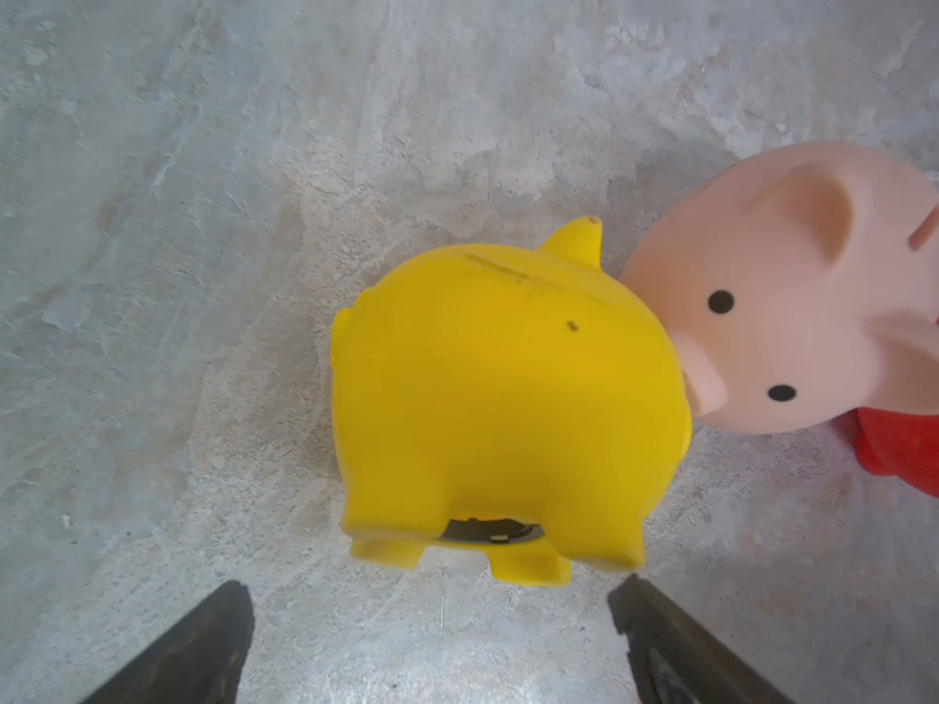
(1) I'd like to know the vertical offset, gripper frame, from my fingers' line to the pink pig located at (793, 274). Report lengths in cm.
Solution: A correction of 5.6 cm up.
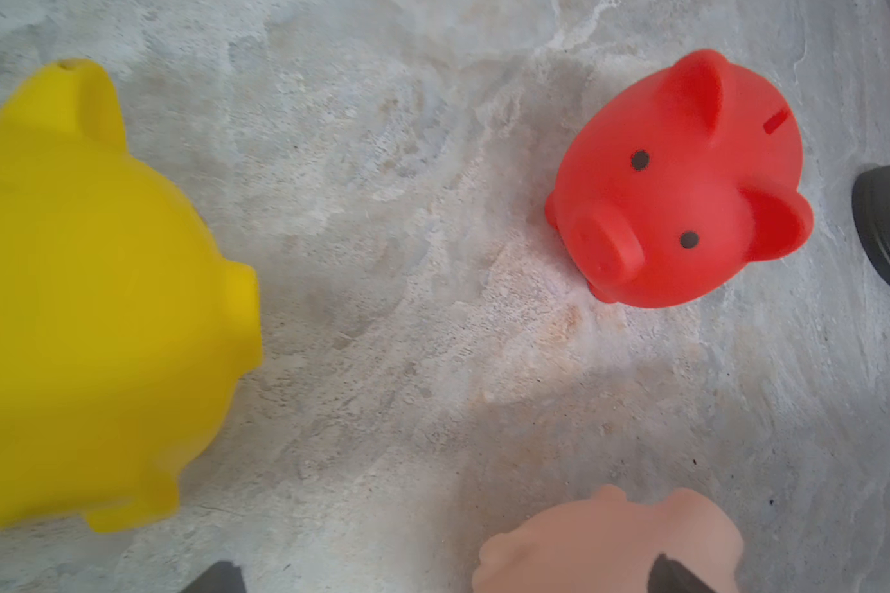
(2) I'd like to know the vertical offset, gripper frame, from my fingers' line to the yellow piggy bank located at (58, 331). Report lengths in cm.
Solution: A correction of 4.7 cm up.
